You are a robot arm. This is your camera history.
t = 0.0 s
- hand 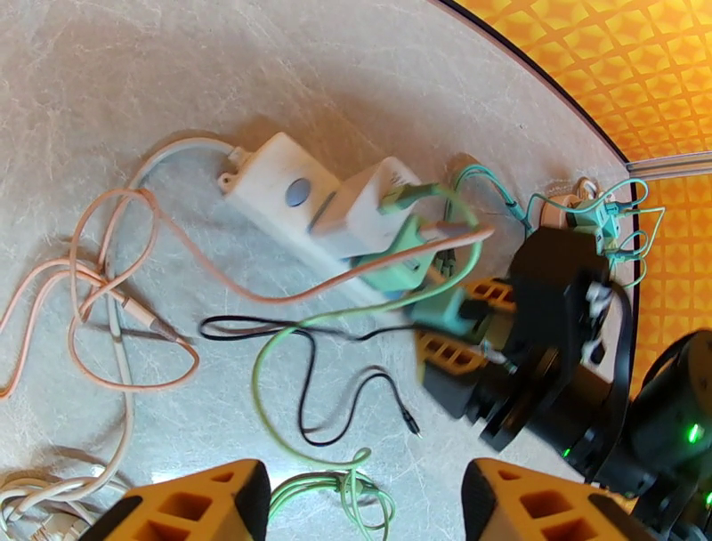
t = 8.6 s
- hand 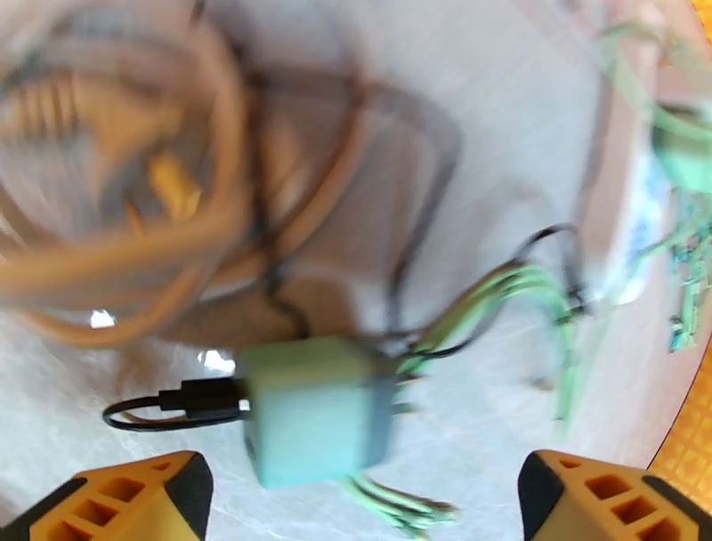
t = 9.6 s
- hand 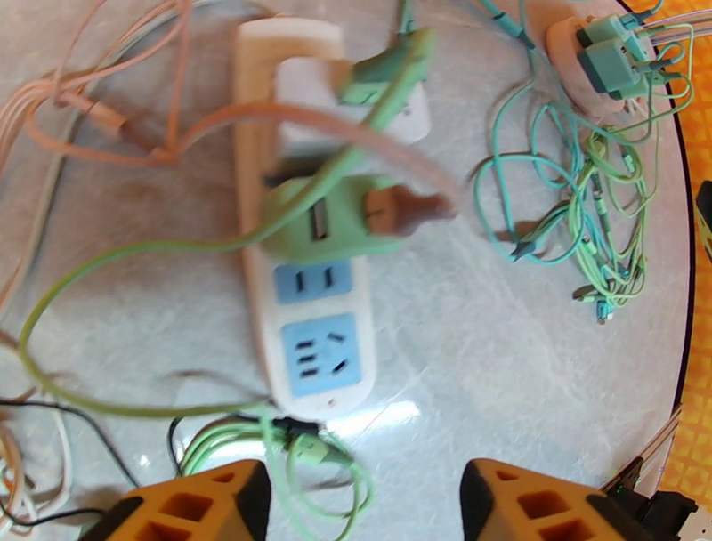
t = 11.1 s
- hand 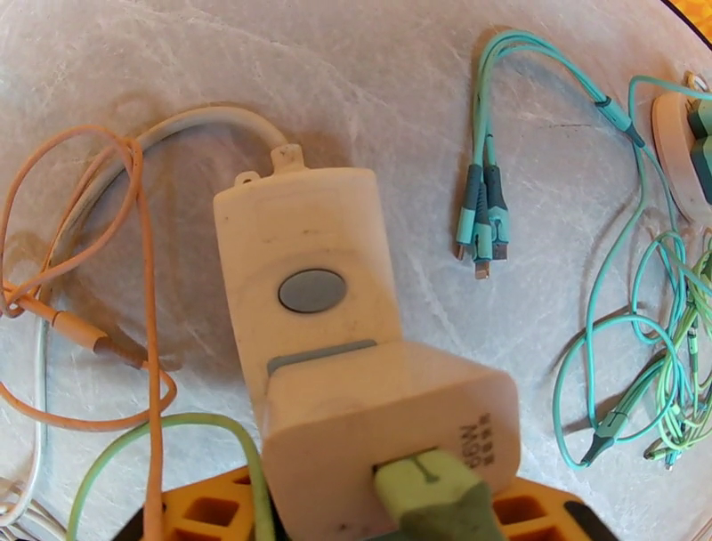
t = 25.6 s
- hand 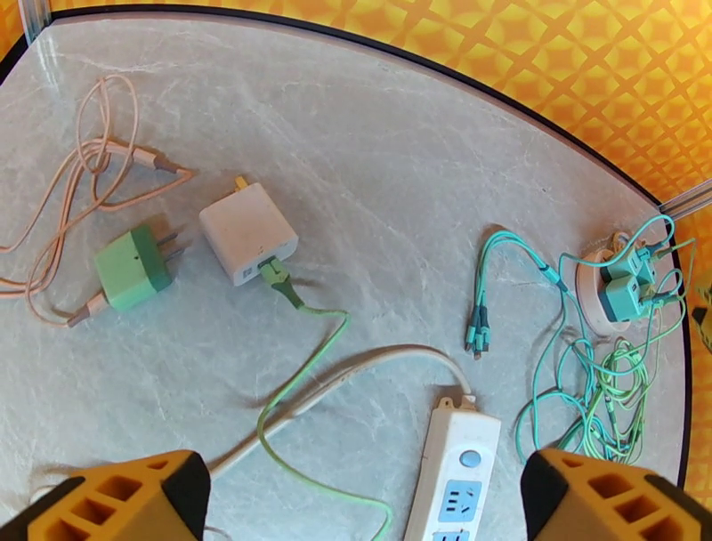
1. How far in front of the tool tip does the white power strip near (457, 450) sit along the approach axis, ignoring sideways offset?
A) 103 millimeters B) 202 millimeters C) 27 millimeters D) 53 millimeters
A)
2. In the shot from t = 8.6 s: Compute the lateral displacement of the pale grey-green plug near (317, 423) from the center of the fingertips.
Left: 13 millimeters
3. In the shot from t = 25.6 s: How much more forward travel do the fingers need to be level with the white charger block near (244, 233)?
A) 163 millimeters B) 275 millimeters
A)
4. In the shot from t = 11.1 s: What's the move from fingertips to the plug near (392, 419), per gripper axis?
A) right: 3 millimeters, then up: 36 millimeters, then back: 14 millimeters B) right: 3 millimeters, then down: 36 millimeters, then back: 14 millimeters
A)
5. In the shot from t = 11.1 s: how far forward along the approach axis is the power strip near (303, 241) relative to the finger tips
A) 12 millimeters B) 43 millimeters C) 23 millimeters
B)
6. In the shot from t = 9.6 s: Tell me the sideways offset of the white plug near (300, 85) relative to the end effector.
Left: 19 millimeters
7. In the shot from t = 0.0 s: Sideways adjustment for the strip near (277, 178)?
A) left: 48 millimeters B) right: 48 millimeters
A)
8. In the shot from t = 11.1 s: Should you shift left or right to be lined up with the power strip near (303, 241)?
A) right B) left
B)
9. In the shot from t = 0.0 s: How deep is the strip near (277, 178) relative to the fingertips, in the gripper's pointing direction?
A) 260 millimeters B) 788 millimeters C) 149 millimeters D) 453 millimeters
C)
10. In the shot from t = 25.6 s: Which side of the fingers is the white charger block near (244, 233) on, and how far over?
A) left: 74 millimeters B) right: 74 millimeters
A)
